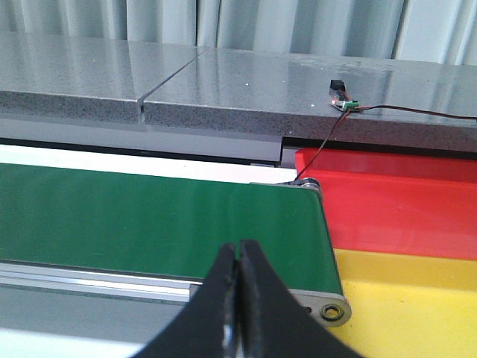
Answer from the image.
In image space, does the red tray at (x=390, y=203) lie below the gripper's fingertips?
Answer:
no
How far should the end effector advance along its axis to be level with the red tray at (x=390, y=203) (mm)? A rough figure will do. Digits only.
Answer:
367
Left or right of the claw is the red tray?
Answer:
right
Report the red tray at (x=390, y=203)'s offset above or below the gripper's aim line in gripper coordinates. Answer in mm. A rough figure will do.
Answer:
151 down
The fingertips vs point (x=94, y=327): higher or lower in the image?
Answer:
higher
